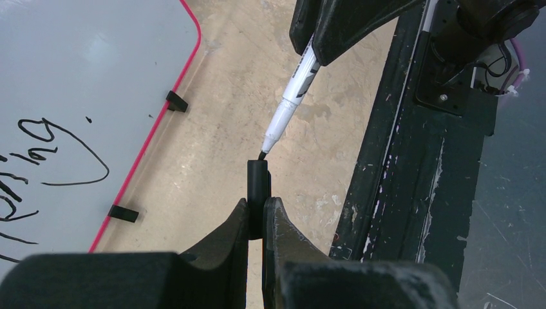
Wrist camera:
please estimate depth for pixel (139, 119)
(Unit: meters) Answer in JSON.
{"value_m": 0.314}
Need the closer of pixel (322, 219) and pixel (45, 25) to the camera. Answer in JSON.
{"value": "pixel (45, 25)"}
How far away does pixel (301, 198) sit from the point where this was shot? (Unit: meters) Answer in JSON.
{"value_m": 0.338}
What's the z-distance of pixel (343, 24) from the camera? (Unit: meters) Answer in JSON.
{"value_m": 0.117}
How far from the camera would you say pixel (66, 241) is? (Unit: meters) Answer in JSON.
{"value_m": 0.267}
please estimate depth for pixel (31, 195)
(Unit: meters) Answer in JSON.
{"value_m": 0.233}
